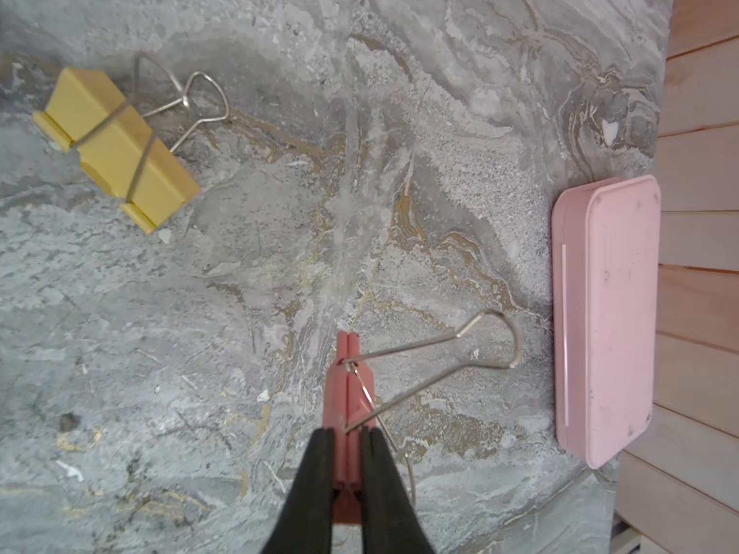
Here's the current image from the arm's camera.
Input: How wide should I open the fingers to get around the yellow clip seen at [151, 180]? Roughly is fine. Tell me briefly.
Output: Maybe 3 centimetres.
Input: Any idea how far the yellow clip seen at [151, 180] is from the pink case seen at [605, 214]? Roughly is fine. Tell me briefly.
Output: About 26 centimetres.
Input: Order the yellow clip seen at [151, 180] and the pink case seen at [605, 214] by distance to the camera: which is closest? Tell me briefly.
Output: Pretty sure it's the yellow clip.
